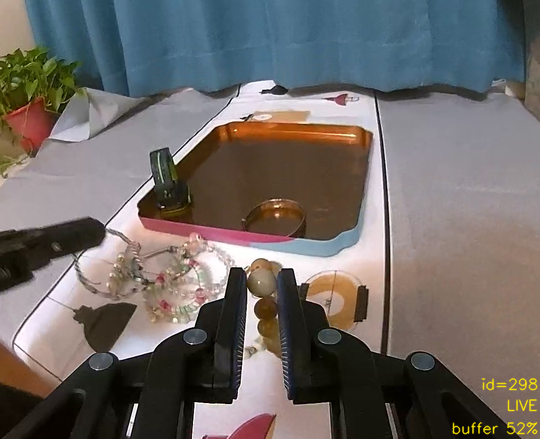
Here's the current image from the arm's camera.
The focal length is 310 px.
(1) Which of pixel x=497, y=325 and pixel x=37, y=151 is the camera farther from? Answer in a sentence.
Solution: That would be pixel x=37, y=151.
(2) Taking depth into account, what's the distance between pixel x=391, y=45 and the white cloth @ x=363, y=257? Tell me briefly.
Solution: 42.6 cm
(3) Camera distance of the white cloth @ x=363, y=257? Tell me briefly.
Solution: Depth: 25.6 cm.
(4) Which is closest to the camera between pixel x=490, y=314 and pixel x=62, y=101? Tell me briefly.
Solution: Pixel x=490, y=314.
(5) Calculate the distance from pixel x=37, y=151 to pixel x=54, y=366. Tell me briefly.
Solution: ~71.6 cm
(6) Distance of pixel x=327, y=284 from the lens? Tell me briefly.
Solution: 24.1 cm, roughly.
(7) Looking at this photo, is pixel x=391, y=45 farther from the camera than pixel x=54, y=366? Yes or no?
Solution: Yes
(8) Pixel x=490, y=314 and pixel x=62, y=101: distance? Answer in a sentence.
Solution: They're about 87.9 cm apart.
